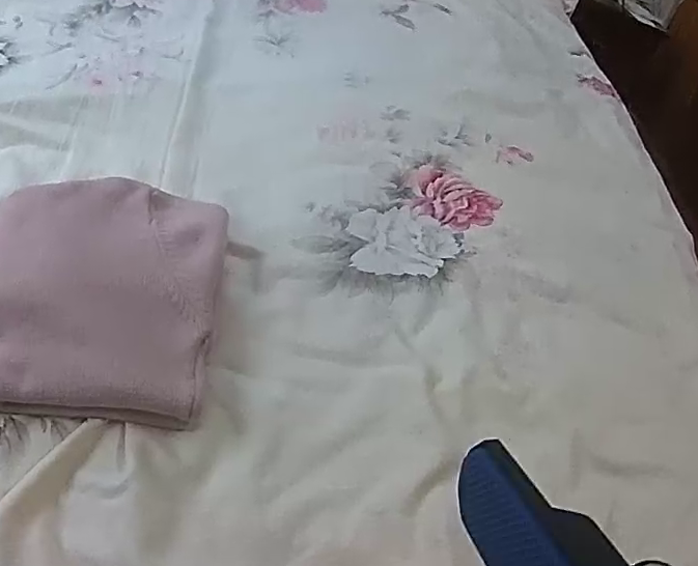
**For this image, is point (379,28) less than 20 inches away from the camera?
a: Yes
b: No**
b

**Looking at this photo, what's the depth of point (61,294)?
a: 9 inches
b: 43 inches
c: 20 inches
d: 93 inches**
c

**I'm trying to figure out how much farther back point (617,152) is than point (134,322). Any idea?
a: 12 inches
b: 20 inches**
b

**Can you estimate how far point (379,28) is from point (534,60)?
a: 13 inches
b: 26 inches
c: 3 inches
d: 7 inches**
a

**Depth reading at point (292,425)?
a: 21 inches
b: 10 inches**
a

